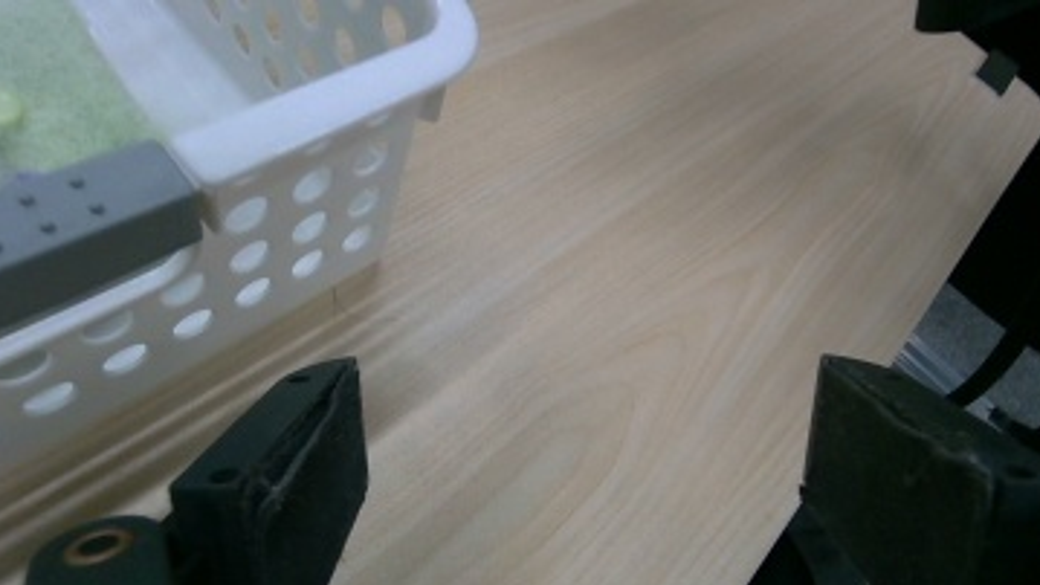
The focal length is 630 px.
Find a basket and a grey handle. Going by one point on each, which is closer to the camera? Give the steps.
Basket: pixel (317, 111), depth ≈ 9.9 cm
Grey handle: pixel (56, 241), depth ≈ 7.8 cm
Depths: 7.8 < 9.9
Answer: grey handle
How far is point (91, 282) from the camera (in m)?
0.085
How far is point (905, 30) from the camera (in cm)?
38.1
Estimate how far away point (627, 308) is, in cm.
20.8
